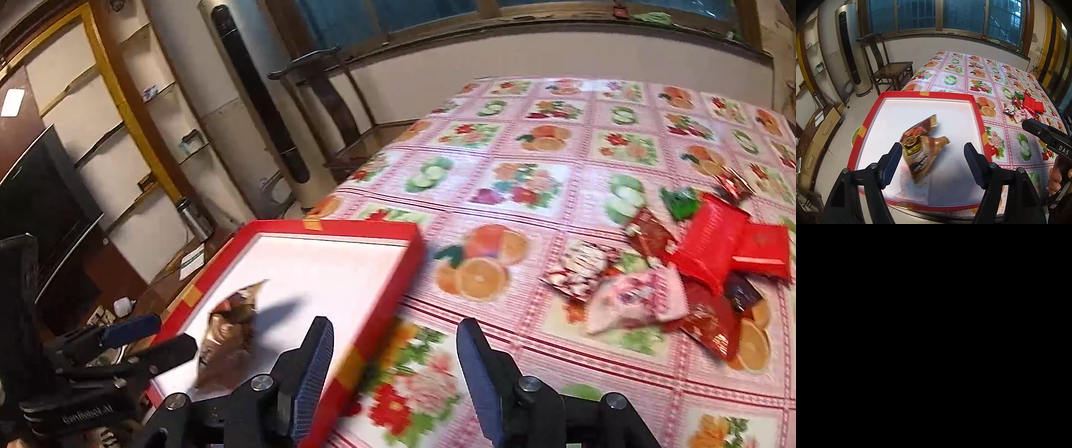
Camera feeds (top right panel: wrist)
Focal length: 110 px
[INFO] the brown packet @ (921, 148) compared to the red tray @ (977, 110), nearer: The brown packet.
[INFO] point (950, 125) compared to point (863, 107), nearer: Point (950, 125).
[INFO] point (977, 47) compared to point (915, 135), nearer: Point (915, 135).
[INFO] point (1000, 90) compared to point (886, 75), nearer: Point (1000, 90).
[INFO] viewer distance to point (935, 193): 14.1cm.
